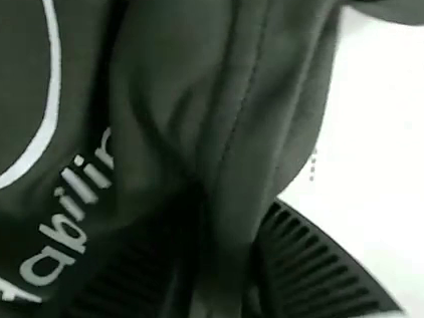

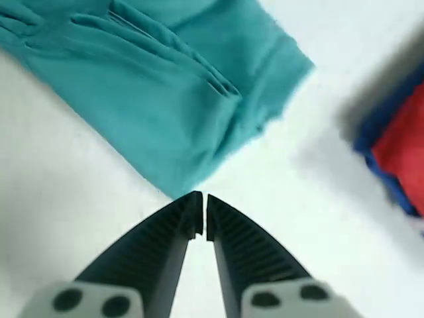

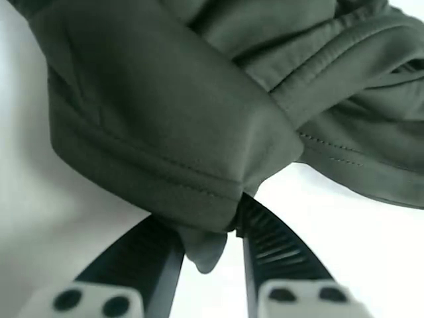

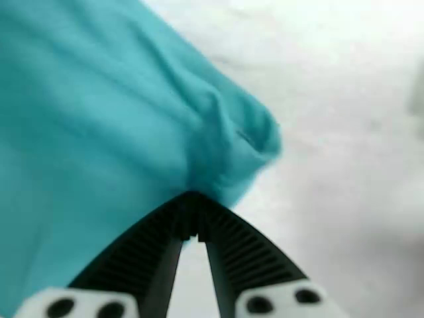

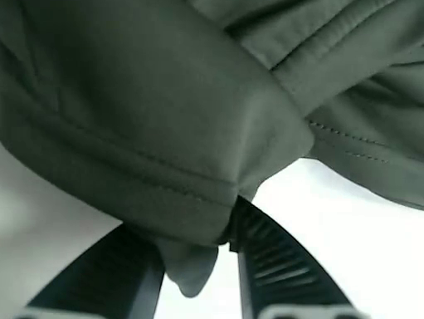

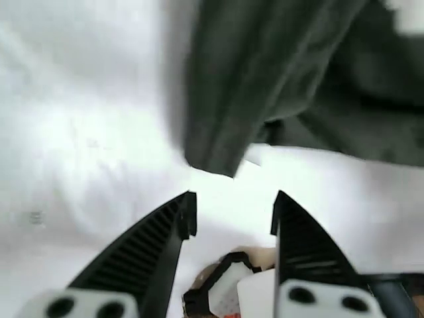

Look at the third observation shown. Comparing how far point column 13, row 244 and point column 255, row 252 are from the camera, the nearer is point column 255, row 252.
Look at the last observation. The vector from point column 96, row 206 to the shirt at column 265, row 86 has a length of 14.1 cm.
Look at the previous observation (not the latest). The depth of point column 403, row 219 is 17.5 cm.
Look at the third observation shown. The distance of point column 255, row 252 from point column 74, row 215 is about 7.7 cm.
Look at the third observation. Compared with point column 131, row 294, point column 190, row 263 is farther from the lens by 6.3 cm.
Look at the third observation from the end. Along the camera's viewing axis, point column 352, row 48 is 10.2 cm out.
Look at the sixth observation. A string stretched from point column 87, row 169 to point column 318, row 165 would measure 15.2 cm.
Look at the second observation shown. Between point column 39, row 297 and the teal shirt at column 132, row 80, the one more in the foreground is point column 39, row 297.
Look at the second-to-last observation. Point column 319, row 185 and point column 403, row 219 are 4.6 cm apart.
